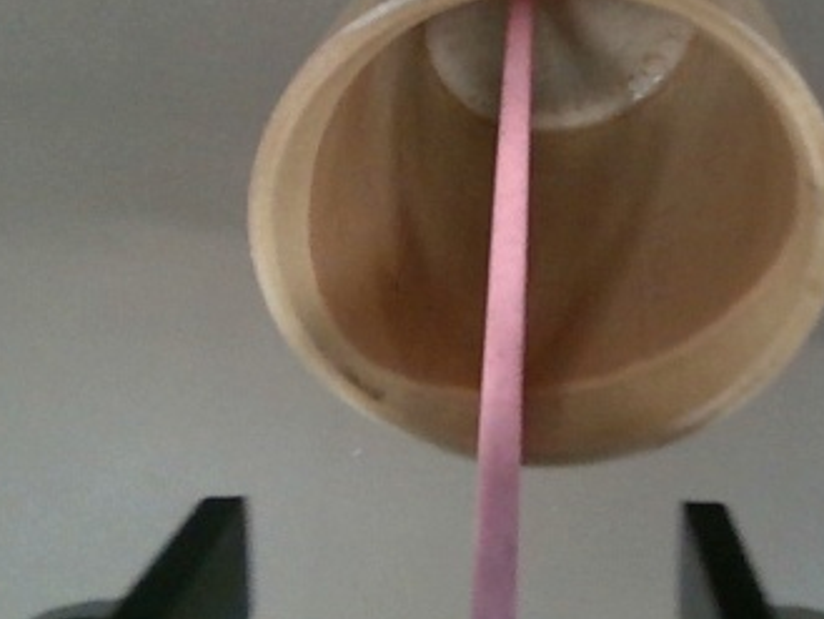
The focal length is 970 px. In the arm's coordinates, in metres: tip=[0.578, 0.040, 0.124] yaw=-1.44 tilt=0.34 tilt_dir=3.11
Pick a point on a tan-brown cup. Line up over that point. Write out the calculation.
Tan-brown cup: at (547, 241)
Going straight down, the gripper lands at: (516, 205)
Gap right in the picture ≈ 0.011 m
Gap up in the picture ≈ 0.027 m (measured in the arm's xy plane; from this camera angle, the point appears below the landing spot)
Picture right, in the arm's axes = (cos(yaw), sin(yaw)) = (cos(-1.44), sin(-1.44)) = (0.130, -0.991)
Picture up, in the arm's axes = (-sin(yaw), cos(yaw)) = (0.991, 0.130)
Move = gap right × picture right + gap up × picture up = 0.011 × (0.130, -0.991) + 0.027 × (0.991, 0.130) = (0.028, -0.007) m
Target = tip + move = (0.578, 0.040) + (0.028, -0.007) = (0.606, 0.033) m
Distance to move = √(0.028² + (-0.007)²) = 0.029 m
Lined up before the move (within 0.02 m)? 0.029 ≥ 0.02, so no
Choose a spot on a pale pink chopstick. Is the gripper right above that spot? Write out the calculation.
Pale pink chopstick: at (509, 337)
Going straight down, the gripper lands at: (516, 205)
Gap right in the picture ≈ 0.007 m
Gap up in the picture ≈ 0.034 m (measured in the arm's xy plane; from this camera angle, the point appears below the landing spot)
Picture right, in the arm's axes = (cos(yaw), sin(yaw)) = (cos(-1.44), sin(-1.44)) = (0.130, -0.991)
Picture up, in the arm's axes = (-sin(yaw), cos(yaw)) = (0.991, 0.130)
Move = gap right × picture right + gap up × picture up = 0.007 × (0.130, -0.991) + 0.034 × (0.991, 0.130) = (0.035, -0.003) m
Target = tip + move = (0.578, 0.040) + (0.035, -0.003) = (0.613, 0.037) m
Distance to move = √(0.035² + (-0.003)²) = 0.035 m
Lined up (within 0.02 m)? 0.035 ≥ 0.02, so no
